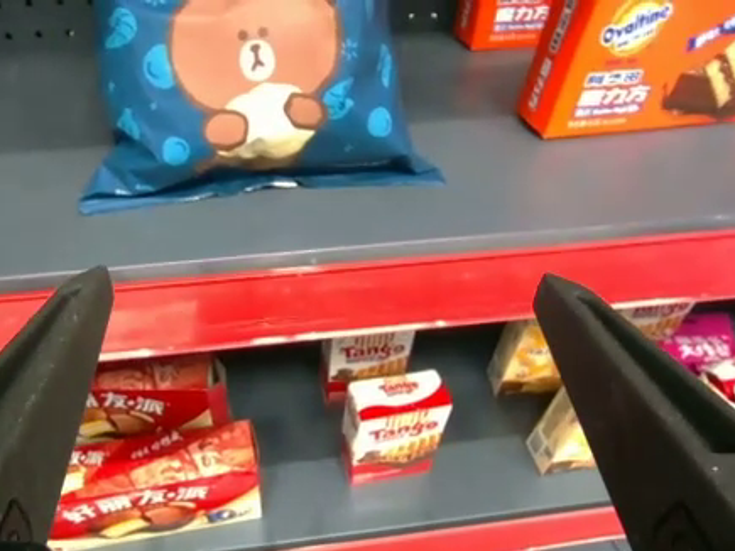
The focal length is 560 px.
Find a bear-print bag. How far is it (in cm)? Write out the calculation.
Pixel: (250, 83)
Opposite edges: (110, 106), (401, 106)
Span in pixels = 401 − 110 = 291 px
True span ≈ 15.7 cm
Depth = focal length × true span ÷ span in pixels = 560 × 15.7 ÷ 291 = 30.2 cm
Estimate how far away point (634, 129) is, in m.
0.362
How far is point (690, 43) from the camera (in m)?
0.328
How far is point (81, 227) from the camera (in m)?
0.303
